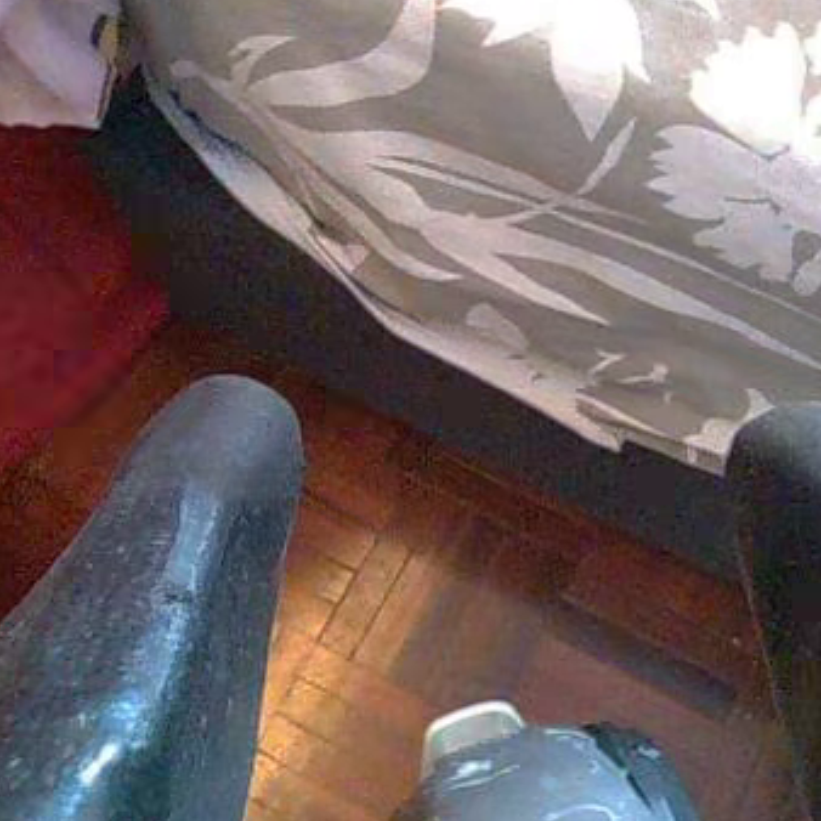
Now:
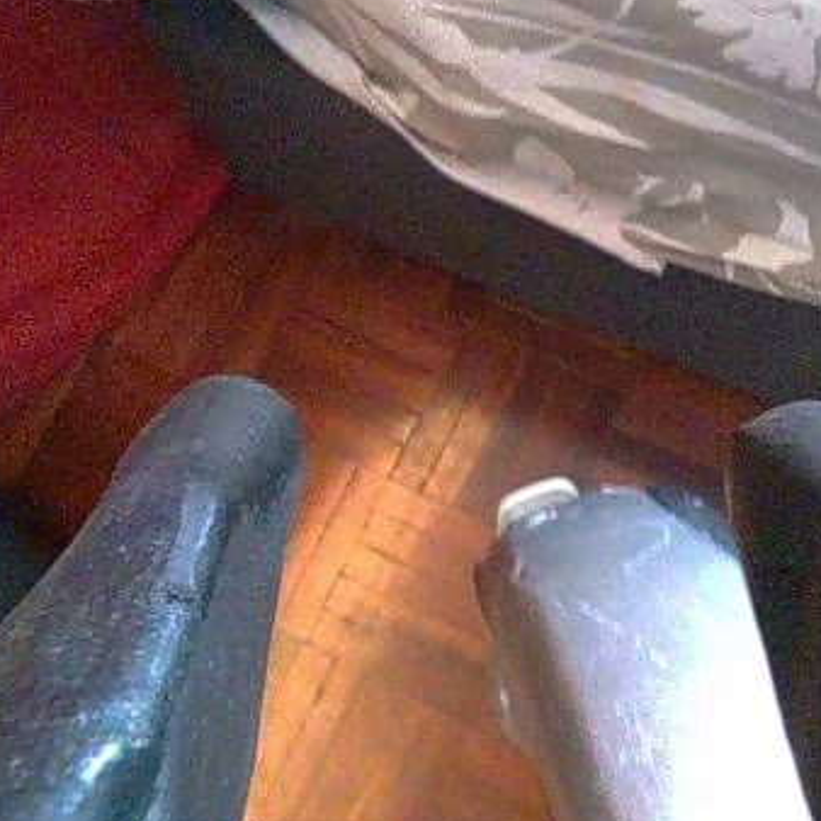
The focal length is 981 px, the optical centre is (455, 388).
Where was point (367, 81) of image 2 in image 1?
[315, 230]
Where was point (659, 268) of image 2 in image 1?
[616, 445]
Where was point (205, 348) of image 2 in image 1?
hidden
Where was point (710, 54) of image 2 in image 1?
[679, 238]
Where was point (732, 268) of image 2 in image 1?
[694, 452]
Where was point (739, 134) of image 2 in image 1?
[707, 320]
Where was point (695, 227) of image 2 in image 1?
[657, 407]
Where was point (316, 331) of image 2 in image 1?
hidden
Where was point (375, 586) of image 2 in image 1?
[293, 764]
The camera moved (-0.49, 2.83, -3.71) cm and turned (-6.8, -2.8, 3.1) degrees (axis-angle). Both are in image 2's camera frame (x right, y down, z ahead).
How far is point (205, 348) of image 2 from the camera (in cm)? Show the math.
Same point in image 1: hidden, so can't triangulate
Depth by eye ~ 70.8 cm
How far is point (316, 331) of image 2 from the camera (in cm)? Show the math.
Same point in image 1: hidden, so can't triangulate
Depth by eye ~ 70.2 cm
